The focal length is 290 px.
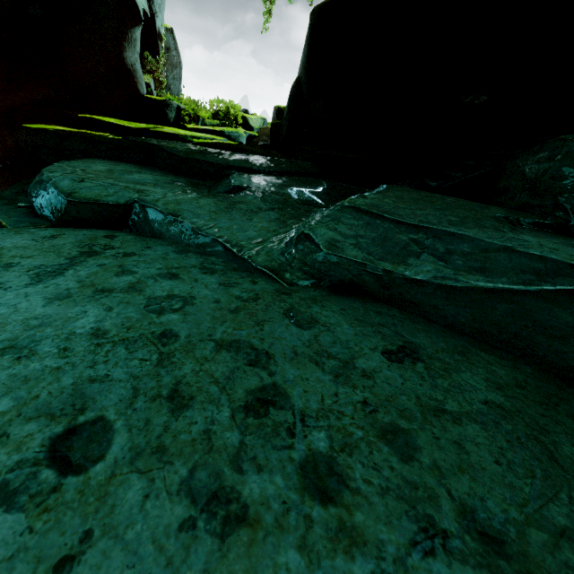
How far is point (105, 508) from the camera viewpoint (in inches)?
28.8

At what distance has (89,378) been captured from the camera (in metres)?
1.09

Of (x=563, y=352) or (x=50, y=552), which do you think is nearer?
(x=50, y=552)

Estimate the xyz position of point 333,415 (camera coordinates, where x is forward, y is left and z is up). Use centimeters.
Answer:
(104, -17, -47)

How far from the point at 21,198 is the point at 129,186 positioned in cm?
272

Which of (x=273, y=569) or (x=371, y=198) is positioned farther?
(x=371, y=198)

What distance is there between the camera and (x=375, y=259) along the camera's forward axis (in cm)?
193

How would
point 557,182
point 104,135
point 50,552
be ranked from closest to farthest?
1. point 50,552
2. point 557,182
3. point 104,135

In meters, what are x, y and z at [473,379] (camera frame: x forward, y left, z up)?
(1.34, -0.87, -0.43)

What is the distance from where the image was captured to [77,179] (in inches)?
135

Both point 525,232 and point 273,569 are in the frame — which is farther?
point 525,232

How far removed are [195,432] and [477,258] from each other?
176 centimetres

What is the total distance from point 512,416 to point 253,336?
1.15 metres

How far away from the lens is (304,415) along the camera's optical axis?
3.38 ft

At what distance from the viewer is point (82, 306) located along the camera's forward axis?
59.9 inches

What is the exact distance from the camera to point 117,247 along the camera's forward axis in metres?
2.41

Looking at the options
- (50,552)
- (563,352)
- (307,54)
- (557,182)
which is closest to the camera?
(50,552)

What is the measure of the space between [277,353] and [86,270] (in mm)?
1510

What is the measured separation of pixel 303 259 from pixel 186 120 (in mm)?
10506

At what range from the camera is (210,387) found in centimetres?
111

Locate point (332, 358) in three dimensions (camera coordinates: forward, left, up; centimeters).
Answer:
(134, -21, -33)

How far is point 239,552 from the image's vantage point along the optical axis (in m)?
0.68

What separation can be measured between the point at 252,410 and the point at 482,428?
869 mm
